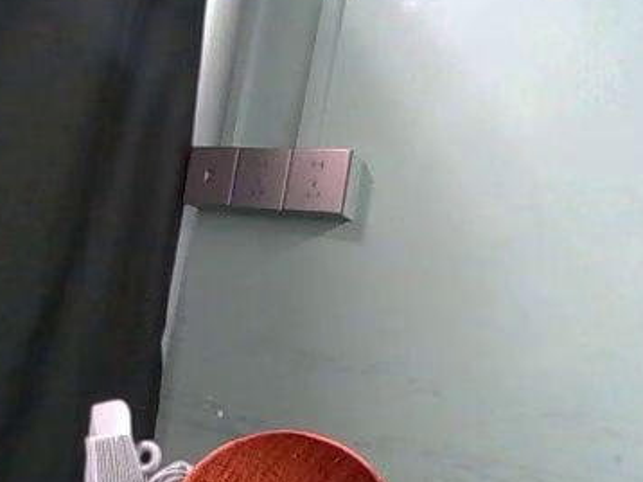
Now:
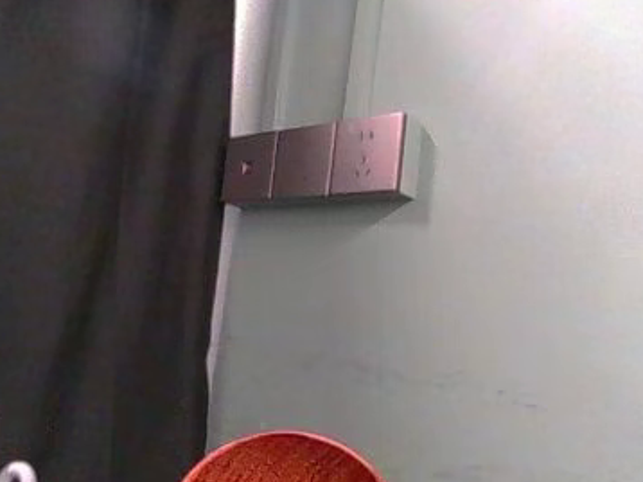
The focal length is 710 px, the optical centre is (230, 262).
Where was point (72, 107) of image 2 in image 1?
[60, 110]
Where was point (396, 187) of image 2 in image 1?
[340, 211]
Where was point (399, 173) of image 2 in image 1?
[343, 199]
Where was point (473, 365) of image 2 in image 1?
[392, 359]
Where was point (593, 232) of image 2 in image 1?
[491, 263]
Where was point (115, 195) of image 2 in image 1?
[92, 191]
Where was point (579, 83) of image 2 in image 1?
[490, 143]
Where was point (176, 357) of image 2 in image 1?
[137, 336]
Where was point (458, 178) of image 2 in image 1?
[390, 207]
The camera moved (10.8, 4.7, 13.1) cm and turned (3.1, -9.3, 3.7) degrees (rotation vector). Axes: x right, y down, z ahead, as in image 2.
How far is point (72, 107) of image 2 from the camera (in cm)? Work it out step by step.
Same point in image 1: (60, 110)
Lens distortion: small
Without the rotation = (60, 110) rotated by (-3.1, 9.3, -3.7) degrees = (171, 160)
Disparity in x = 171 - 72 = 99 px
Pixels from centre = 171 - 230 = -59 px
Depth = (focal length · move right - pixels from centre · move ahead) / disparity = (710 · 10.8 - (-59) · 13.1) / 99 = (7668 - (-772.9)) / 99 = 8440.9 / 99 = 85.3 cm
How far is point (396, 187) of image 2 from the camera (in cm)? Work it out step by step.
Same point in image 1: (340, 211)
Lens distortion: small
Without the rotation = (340, 211) rotated by (-3.1, 9.3, -3.7) degrees = (459, 237)
Disparity in x = 459 - 396 = 63 px
Pixels from centre = 459 - 230 = 229 px
Depth = (focal length · move right - pixels from centre · move ahead) / disparity = (710 · 10.8 - 229 · 13.1) / 63 = (7668 - 2999.9) / 63 = 4668.1 / 63 = 74.1 cm
